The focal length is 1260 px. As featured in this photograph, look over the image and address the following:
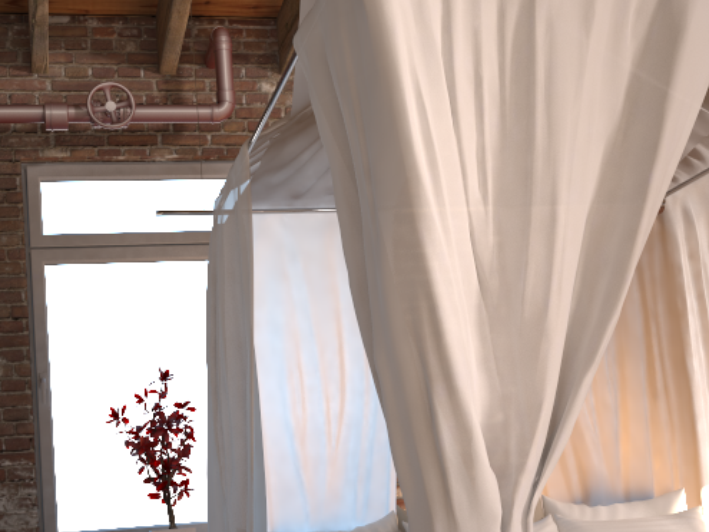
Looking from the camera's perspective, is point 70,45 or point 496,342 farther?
point 70,45

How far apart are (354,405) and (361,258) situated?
188 centimetres

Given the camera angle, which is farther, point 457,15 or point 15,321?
point 15,321

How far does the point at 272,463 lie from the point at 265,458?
0.04 metres

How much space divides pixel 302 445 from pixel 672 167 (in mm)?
2255

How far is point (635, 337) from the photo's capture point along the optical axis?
5033 millimetres

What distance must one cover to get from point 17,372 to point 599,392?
8.49 feet

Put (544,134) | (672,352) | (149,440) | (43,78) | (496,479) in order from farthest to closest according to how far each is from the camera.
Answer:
(43,78) > (149,440) > (672,352) > (544,134) > (496,479)

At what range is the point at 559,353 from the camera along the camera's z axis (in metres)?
2.49

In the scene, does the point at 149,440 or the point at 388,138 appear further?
the point at 149,440

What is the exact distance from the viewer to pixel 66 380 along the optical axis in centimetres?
580

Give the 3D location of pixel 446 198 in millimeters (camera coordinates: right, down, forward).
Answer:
(179, -130, 2502)

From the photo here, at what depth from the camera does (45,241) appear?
5896 mm

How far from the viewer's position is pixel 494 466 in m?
2.50

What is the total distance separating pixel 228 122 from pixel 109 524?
78.0 inches

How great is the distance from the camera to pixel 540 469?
255cm

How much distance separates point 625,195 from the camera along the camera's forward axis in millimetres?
2647

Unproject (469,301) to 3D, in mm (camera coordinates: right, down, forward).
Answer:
(231, 73, 2555)

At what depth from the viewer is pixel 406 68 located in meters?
2.52

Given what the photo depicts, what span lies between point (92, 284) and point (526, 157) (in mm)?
3700

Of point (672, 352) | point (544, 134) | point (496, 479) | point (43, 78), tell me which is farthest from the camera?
point (43, 78)

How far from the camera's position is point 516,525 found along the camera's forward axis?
2.41 metres

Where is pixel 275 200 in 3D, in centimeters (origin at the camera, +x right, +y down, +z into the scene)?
(-29, -24, 472)
